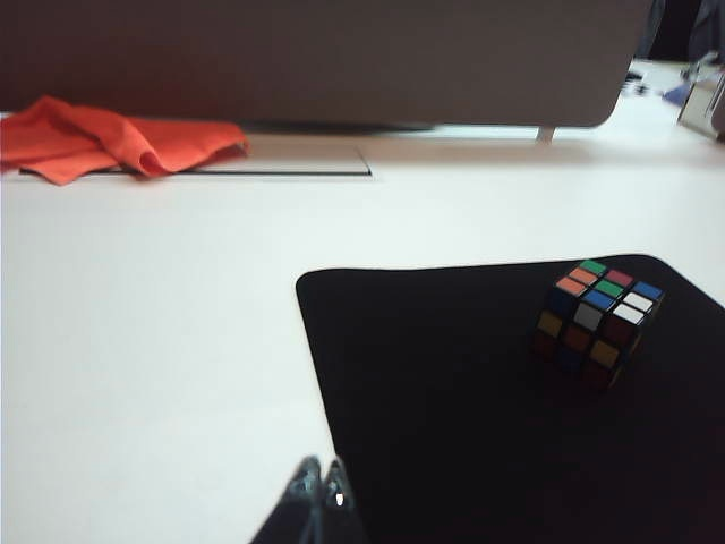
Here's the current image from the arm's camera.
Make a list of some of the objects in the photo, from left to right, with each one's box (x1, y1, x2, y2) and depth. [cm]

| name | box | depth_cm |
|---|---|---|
| orange cloth | [0, 96, 247, 185] | 57.0 |
| black mat | [297, 255, 725, 544] | 30.8 |
| rubik's cube | [531, 260, 664, 390] | 32.8 |

